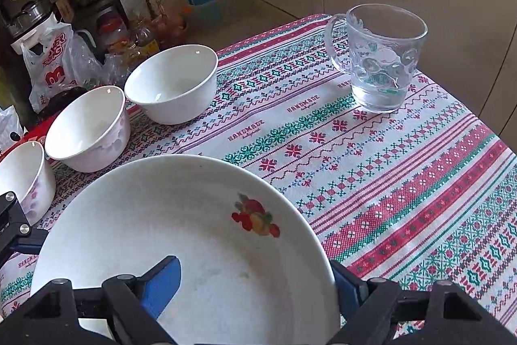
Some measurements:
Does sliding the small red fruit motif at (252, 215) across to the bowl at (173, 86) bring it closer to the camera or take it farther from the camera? Farther
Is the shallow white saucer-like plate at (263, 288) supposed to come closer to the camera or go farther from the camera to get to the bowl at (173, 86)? Farther
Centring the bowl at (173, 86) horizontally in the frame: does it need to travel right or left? Right
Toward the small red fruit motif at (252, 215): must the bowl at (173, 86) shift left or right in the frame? Right
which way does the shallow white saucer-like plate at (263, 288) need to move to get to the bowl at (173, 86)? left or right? Left
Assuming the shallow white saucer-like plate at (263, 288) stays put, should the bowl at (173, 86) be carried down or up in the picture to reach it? Down
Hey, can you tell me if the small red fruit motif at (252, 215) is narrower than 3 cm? Yes
